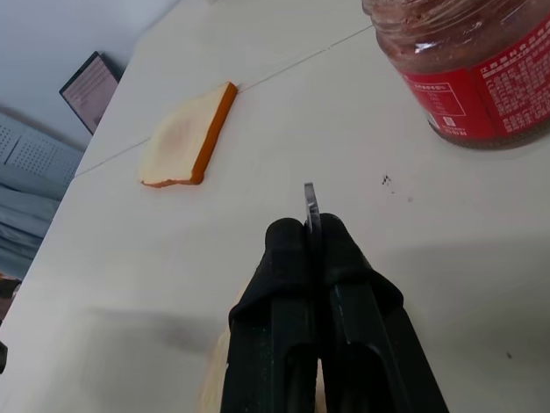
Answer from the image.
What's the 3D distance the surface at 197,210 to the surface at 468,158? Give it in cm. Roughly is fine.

20 centimetres

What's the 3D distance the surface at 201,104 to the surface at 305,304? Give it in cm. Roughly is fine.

32 centimetres

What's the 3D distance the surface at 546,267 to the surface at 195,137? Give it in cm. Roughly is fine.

28 centimetres

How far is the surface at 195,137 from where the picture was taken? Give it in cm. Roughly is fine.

33 centimetres

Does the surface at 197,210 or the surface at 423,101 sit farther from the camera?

The surface at 197,210

